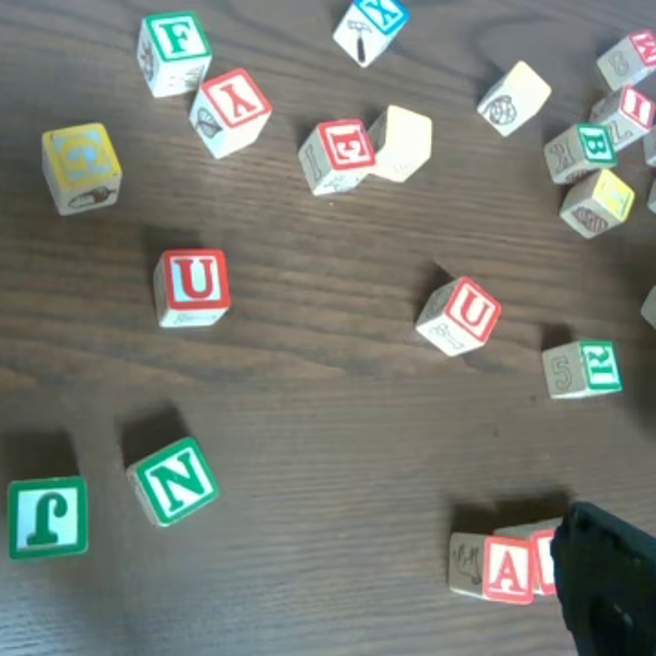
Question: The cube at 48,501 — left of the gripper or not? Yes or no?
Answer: Yes.

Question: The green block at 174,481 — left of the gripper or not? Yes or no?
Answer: Yes.

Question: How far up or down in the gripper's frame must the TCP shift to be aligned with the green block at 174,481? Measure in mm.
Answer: For the arm to point straight at the green block at 174,481, its up/down shift in the gripper's own frame is 100mm down.

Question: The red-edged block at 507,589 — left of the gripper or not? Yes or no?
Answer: No.

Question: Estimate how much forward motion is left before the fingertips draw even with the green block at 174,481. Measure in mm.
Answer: 131mm from the fingertips.

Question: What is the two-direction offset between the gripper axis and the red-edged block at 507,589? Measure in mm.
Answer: It's 124mm right and 175mm down in the gripper's frame.

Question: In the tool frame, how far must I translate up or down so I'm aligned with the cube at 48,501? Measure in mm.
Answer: The up/down move of the end effector in its own frame that lines it up with the cube at 48,501 is 95mm down.

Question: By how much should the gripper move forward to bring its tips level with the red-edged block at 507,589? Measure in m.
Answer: It's 0.138m.

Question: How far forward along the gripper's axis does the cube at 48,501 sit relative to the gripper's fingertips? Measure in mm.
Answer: The cube at 48,501: 112mm.

